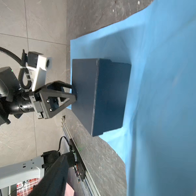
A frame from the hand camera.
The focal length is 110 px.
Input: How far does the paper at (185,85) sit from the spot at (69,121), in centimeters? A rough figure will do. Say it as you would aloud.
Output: fifty-eight centimetres
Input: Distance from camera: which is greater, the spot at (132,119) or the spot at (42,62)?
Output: the spot at (42,62)
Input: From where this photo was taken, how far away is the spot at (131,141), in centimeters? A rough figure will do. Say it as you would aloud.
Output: twenty-two centimetres
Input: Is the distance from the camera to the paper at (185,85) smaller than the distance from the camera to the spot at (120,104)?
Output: yep
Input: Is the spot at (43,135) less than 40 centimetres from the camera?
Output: nope
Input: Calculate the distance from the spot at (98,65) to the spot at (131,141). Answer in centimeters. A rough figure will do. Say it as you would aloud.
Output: fifteen centimetres
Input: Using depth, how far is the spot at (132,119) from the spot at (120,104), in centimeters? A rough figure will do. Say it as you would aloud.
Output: four centimetres
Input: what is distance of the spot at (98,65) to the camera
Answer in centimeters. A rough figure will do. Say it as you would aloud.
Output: seventeen centimetres
